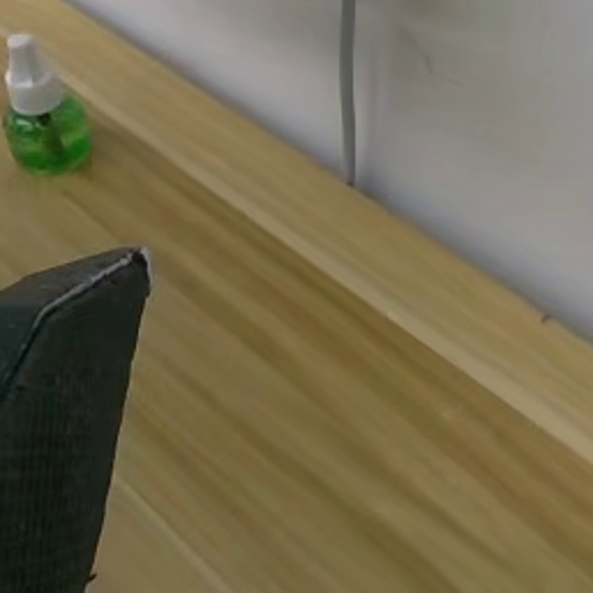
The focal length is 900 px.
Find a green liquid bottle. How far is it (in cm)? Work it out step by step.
Position in the image: (47, 128)
Edge pixels: (10, 104), (79, 104)
Size in the image = 79 - 10 = 69 px
True size ≈ 3.8 cm
Depth = focal length · true size / size in the image = 900 · 3.8 / 69 = 49.6 cm
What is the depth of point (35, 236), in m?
0.497
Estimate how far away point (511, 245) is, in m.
0.497
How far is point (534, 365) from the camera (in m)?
0.437
